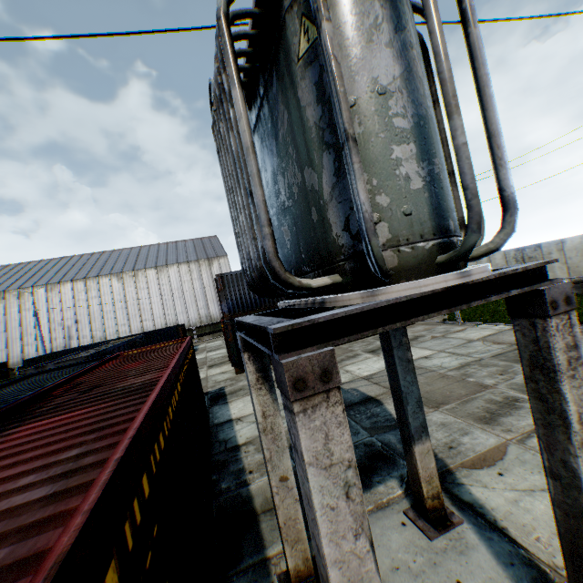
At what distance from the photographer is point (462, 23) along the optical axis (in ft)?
7.23

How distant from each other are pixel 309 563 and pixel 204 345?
31199mm

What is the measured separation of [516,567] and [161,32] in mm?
7527

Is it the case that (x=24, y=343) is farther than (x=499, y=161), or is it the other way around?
(x=24, y=343)

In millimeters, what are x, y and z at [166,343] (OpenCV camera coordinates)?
(-4710, 1970, 10961)

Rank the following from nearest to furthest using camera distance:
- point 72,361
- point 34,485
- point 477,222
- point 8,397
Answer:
point 477,222
point 34,485
point 8,397
point 72,361

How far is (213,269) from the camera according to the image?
42.8 meters

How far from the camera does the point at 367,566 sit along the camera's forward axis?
1.72m

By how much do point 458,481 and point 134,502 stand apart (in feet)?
17.7

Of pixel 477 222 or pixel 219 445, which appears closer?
pixel 477 222

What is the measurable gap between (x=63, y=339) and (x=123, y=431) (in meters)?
42.7

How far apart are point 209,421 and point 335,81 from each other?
10843 millimetres

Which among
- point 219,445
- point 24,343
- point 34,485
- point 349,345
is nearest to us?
point 34,485

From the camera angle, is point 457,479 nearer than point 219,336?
Yes

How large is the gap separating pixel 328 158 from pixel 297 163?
22.3 inches

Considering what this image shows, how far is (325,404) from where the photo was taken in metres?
1.71

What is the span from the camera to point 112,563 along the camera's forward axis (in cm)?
154

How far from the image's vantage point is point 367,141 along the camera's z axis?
2119 millimetres

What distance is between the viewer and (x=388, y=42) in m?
2.11

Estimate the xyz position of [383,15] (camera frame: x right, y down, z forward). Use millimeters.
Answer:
(664, -2006, 2115)

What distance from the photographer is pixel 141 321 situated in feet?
127

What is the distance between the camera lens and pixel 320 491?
65.7 inches

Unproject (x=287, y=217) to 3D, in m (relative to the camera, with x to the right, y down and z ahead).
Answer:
(-0.05, -0.85, 3.35)
